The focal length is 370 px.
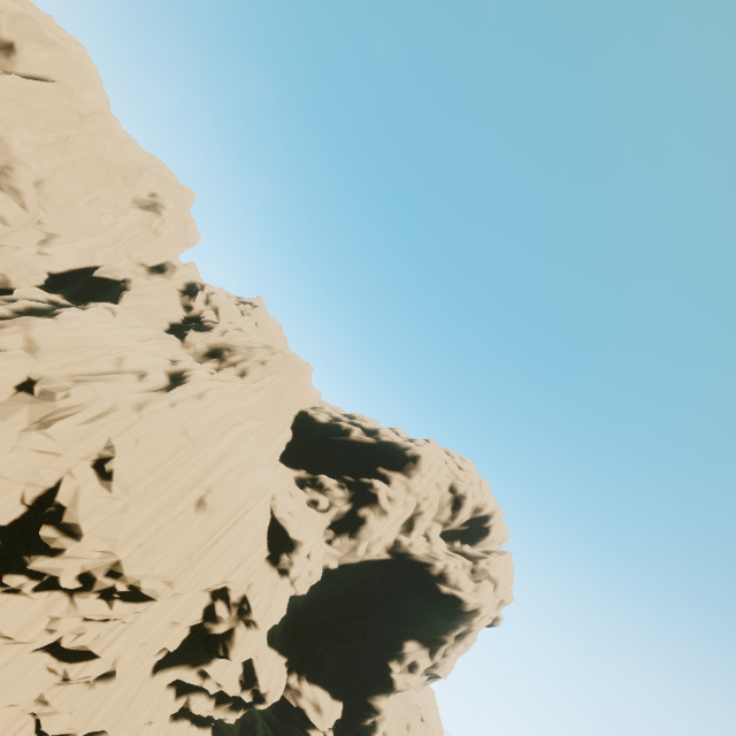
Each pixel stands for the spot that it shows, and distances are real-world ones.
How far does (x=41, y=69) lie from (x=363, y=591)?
169 ft

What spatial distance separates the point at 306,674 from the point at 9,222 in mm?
49663

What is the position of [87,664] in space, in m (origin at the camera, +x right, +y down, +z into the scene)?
(-15.10, 15.97, 19.84)

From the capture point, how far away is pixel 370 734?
42.0 m

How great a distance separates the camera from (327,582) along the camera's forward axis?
123ft

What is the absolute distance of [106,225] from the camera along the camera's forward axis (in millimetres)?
37812

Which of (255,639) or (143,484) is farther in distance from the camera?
(255,639)

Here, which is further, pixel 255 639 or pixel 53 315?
pixel 255 639

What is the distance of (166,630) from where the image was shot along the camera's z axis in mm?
23859

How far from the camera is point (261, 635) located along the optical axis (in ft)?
94.7

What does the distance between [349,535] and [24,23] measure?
44724mm

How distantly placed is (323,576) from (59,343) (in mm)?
30194

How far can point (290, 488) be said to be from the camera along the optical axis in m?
32.7

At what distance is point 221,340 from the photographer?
36.3m

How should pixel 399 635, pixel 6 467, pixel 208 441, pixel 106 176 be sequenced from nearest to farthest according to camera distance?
pixel 6 467 < pixel 208 441 < pixel 106 176 < pixel 399 635

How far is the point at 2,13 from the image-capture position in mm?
22828

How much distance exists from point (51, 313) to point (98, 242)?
16941mm

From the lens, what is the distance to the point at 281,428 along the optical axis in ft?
119

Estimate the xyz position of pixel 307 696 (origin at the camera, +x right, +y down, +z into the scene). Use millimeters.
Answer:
(-6183, 33624, 37688)

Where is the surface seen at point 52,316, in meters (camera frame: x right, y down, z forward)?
(-21.23, -3.44, 24.75)

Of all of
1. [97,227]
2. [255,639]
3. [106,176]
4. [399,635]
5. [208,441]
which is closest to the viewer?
[208,441]

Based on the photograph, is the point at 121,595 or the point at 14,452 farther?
the point at 121,595

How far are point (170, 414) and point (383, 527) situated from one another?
917 inches
